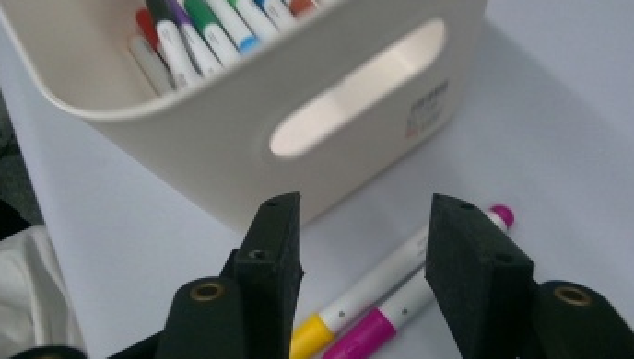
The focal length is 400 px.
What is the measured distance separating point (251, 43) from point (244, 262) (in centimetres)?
24.4

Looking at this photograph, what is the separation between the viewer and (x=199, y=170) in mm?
143

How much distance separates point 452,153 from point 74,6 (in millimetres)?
247

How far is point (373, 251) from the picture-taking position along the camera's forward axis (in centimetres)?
23.0

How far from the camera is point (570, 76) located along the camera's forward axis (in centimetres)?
25.5

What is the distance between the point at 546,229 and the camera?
21.8 centimetres

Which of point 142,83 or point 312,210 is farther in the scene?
point 142,83

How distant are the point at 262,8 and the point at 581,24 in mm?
223

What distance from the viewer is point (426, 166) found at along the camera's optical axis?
0.807 feet

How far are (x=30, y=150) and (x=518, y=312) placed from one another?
0.350 metres

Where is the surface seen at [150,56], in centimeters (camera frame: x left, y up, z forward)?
(12.1, 9.0, 29.7)

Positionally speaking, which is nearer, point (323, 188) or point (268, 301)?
point (268, 301)

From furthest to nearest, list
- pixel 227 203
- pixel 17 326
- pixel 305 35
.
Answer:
pixel 17 326
pixel 227 203
pixel 305 35

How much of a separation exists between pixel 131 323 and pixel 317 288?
0.374ft

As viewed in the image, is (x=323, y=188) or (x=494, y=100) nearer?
(x=323, y=188)

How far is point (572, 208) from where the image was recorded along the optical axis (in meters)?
0.220

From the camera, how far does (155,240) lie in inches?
10.12

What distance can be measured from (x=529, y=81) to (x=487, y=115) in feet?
0.123

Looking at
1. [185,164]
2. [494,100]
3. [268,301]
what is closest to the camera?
[268,301]

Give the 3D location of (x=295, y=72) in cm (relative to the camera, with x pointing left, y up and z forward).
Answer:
(0.6, 3.3, 12.5)

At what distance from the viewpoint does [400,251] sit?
8.42 inches

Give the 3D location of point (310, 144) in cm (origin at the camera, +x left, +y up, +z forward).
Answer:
(0.3, 1.4, 16.8)

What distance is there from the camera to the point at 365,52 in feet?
0.454
